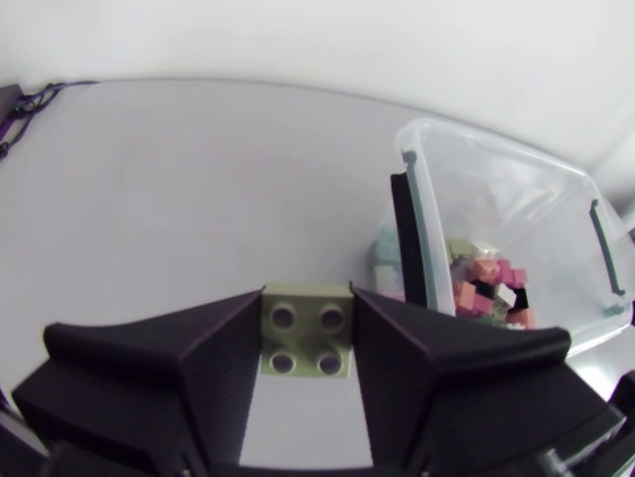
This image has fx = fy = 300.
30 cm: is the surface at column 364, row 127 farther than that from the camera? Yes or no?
yes
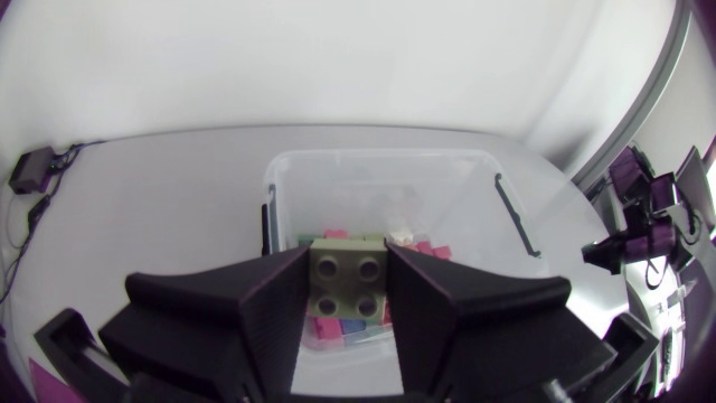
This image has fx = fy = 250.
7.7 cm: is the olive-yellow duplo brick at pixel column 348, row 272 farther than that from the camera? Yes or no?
yes
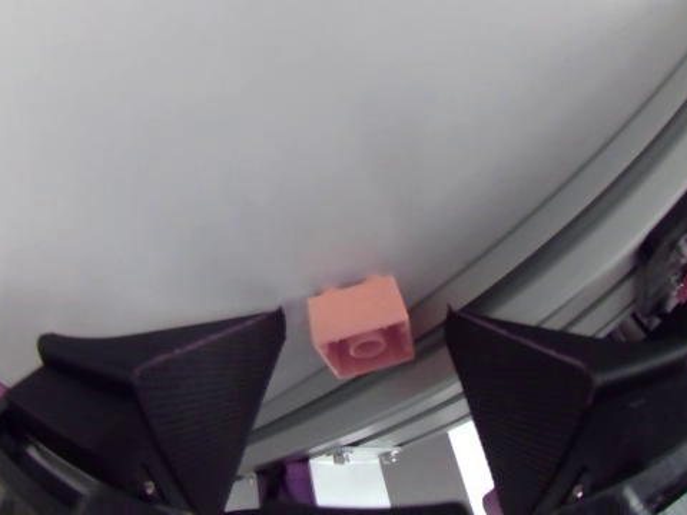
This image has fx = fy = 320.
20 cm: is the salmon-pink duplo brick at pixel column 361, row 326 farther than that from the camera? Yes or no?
no
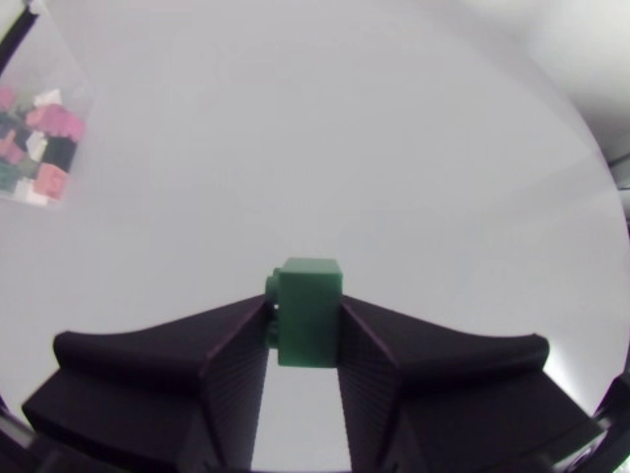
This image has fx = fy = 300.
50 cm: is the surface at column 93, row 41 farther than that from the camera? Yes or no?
no
